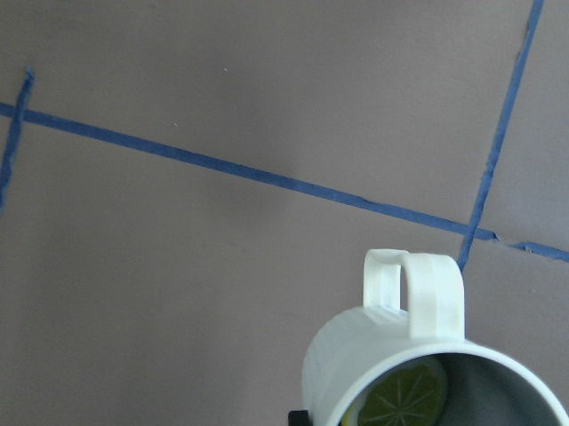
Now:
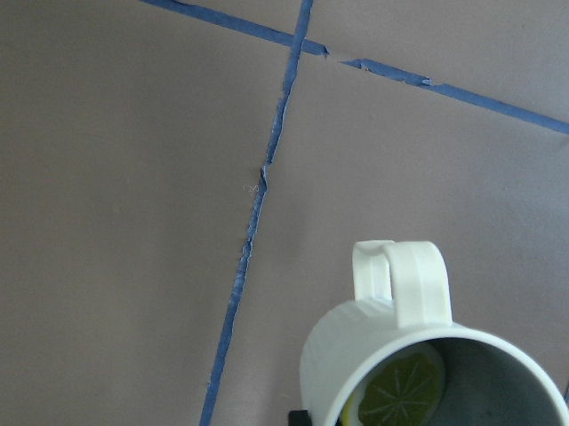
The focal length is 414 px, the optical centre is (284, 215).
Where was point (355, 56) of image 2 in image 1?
[520, 239]
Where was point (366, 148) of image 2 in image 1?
[526, 319]
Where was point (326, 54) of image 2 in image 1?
[495, 239]
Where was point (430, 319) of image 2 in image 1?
moved
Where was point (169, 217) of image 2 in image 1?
hidden
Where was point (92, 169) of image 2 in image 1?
[290, 343]
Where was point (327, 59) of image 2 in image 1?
[496, 244]
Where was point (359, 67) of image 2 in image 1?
[523, 248]
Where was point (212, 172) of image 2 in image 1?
hidden
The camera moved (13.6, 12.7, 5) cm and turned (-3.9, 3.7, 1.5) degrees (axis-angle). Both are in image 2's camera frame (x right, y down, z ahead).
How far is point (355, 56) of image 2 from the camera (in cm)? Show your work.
In image 1: (520, 239)
Lens distortion: small
Without the rotation = (520, 239) rotated by (3.9, -3.7, -1.5) degrees = (486, 205)
Disparity in y = 205 − 56 = 149 px
Pixels from centre = 205 − 215 = -10 px
Depth = (focal length × move down − pixels from centre × move ahead) / disparity = (414 × 12.7 − (-10) × 5) / 149 = (5257.8 − (-50)) / 149 = 5307.8 / 149 = 35.6 cm
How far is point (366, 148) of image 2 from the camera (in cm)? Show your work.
In image 1: (526, 319)
Lens distortion: small
Without the rotation = (526, 319) rotated by (3.9, -3.7, -1.5) degrees = (491, 281)
Disparity in y = 281 − 148 = 133 px
Pixels from centre = 281 − 215 = 66 px
Depth = (focal length × move down − pixels from centre × move ahead) / disparity = (414 × 12.7 − 66 × 5) / 133 = (5257.8 − 330) / 133 = 4927.8 / 133 = 37.1 cm
